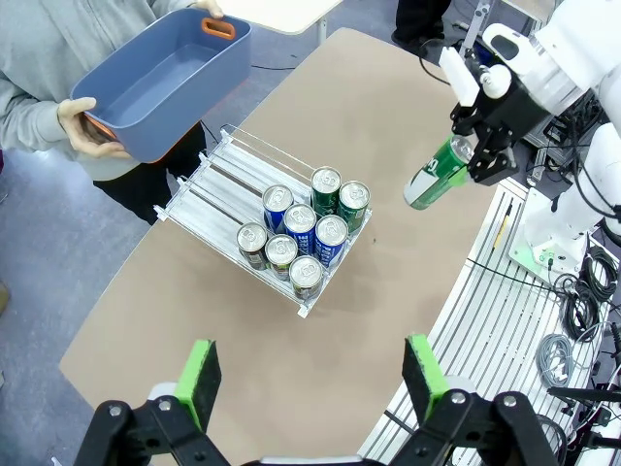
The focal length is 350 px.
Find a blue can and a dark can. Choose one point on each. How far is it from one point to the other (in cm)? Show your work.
Blue can: pixel (331, 230), depth ≈ 54.5 cm
Dark can: pixel (250, 235), depth ≈ 56.1 cm
Gap across the image ≈ 13.0 cm
Depth gap = 56.1 − 54.5 = 1.6 cm
Total distance = √(gap across the image² + depth gap²) = √(13.0² + 1.6²) = 13.1 cm
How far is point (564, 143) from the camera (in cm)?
164.1
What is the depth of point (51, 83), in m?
0.449
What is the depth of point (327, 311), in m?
0.641
